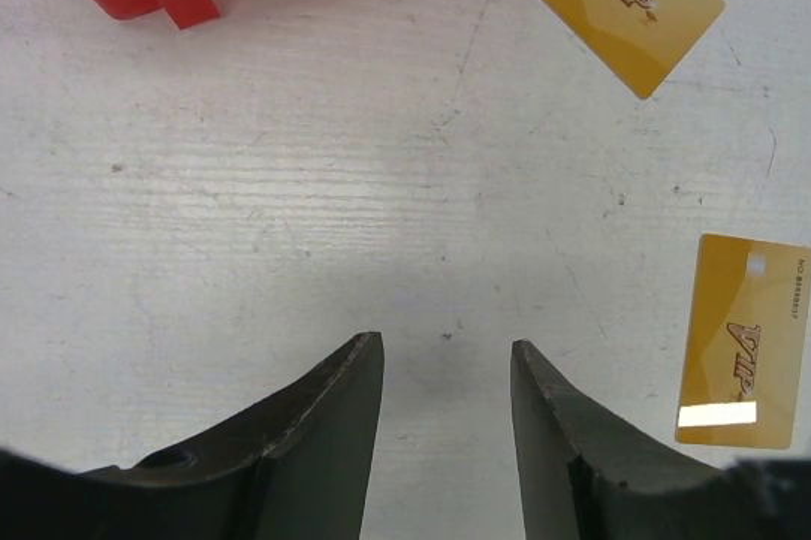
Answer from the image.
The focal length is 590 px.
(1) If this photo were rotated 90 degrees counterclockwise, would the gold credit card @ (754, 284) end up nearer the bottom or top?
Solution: Top.
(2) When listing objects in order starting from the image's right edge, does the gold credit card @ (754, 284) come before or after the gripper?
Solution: Before.
